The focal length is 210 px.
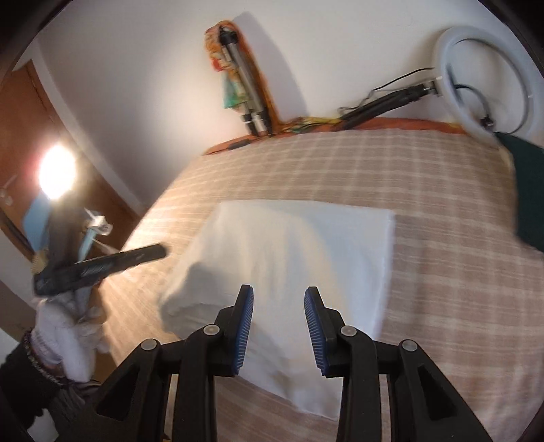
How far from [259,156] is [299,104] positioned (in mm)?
188

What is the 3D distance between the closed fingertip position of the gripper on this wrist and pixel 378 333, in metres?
0.09

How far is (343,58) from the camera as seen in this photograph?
11.98 inches

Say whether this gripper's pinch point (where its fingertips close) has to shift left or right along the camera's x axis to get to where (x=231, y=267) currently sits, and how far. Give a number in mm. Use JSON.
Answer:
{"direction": "left", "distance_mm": 46}

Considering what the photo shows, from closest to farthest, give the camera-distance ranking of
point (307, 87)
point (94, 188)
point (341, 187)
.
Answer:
point (341, 187), point (307, 87), point (94, 188)

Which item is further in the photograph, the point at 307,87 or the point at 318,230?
the point at 307,87

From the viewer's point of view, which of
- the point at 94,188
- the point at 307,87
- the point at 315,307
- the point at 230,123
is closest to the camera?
the point at 315,307

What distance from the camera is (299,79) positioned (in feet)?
1.27

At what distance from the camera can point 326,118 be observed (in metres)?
0.44

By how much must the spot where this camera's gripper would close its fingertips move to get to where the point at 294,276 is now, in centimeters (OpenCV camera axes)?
(1.8, 0.3, 5.9)

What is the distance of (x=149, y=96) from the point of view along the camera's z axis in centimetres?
56.7

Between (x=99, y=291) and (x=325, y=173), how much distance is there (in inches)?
20.37

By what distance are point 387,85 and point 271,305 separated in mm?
457

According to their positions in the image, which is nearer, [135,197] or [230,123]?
[230,123]

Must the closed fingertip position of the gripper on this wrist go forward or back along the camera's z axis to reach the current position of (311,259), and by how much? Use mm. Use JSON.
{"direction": "forward", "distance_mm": 65}

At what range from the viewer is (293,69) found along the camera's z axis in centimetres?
37.2

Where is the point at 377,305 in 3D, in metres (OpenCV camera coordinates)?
(0.086, 0.061, 0.153)

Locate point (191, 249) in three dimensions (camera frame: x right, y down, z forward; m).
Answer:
(-0.113, 0.024, 0.276)

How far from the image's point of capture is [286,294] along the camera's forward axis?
180 millimetres

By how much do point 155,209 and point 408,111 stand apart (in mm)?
609

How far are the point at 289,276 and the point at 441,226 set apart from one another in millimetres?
172

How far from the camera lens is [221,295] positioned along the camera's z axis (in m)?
0.21

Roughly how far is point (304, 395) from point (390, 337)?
8.1 cm

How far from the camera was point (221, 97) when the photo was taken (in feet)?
1.64

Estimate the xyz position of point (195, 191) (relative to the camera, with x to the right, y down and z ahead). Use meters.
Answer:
(-0.161, -0.084, 0.411)

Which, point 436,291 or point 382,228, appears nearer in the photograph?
point 436,291

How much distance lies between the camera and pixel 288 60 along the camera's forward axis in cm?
35.3
